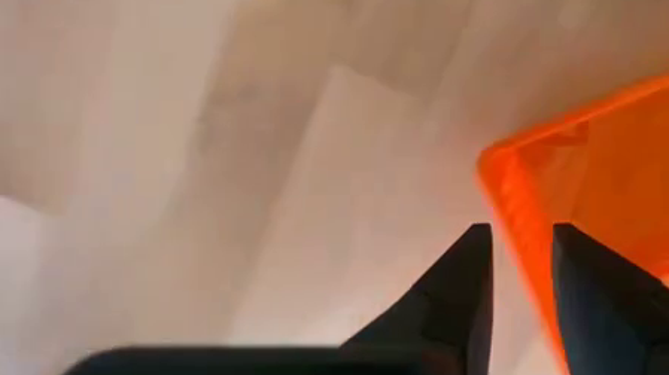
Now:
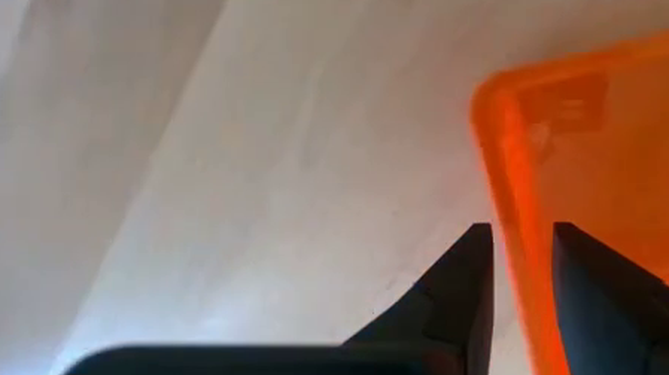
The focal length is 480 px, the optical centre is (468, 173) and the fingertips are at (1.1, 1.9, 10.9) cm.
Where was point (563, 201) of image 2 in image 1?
[561, 221]
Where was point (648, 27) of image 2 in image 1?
[604, 84]
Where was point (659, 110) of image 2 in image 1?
[622, 143]
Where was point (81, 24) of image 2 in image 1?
[221, 150]
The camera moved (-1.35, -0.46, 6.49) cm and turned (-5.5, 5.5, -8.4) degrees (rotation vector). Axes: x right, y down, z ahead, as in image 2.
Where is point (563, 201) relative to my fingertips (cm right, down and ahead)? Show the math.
Same point in image 1: (561, 221)
Lens distortion: small
Corrected for the turn = (561, 221) rotated by (5.5, -5.5, 8.4) degrees = (509, 184)
Parallax in x = 509 - 563 = -54 px
Pixels from centre = 509 - 468 = 41 px
Depth = (focal length * move right - pixels from centre * move ahead) / parallax = (480 * (-1.35) - 41 * 6.49) / (-54) = (-648 - 266.09) / (-54) = -914.09 / (-54) = 16.9 cm
Right of the camera = (x - centre x) * depth / focal length = (563 - 468) * 16.9 / 480 = 3.3 cm
Down from the camera = (y - centre y) * depth / focal length = (201 - 173) * 16.9 / 480 = 1.0 cm
From the fingertips = (right, down, depth) - fingertips = (3.3, 1.0, 16.9) - (1.1, 1.9, 10.9) = (2.2, -0.9, 6.0) cm
Between the fingers? no
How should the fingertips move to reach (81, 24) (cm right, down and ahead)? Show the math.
Same point in image 1: (221, 150)
Lens distortion: small
Corrected for the turn = (221, 150) rotated by (5.5, -5.5, 8.4) degrees = (166, 59)
Parallax in x = 166 - 81 = 85 px
Pixels from centre = 166 - 468 = -302 px
Depth = (focal length * move right - pixels from centre * move ahead) / parallax = (480 * (-1.35) - (-302) * 6.49) / 85 = (-648 - (-1959.98)) / 85 = 1311.98 / 85 = 15.4 cm
Right of the camera ~ -12.6 cm
Down from the camera ~ -4.8 cm
From the fingertips = (right, down, depth) - fingertips = (-12.6, -4.8, 15.4) - (1.1, 1.9, 10.9) = (-13.7, -6.7, 4.5) cm
Between the fingers? no
